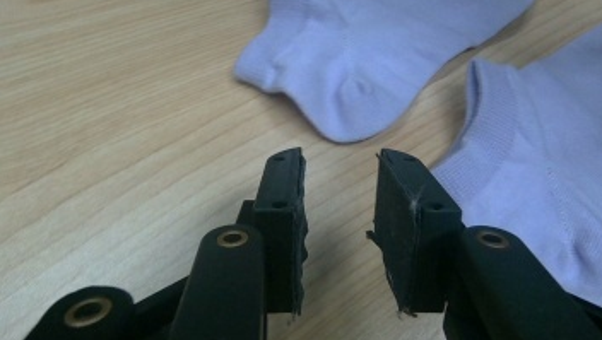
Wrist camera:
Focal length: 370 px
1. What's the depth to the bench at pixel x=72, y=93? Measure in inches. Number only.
5.7
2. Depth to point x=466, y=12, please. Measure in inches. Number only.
7.4
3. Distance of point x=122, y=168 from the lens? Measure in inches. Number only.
5.1
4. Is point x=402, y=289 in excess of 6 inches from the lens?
Nope.
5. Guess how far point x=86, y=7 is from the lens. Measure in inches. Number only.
6.6
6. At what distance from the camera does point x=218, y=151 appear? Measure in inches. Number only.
5.4
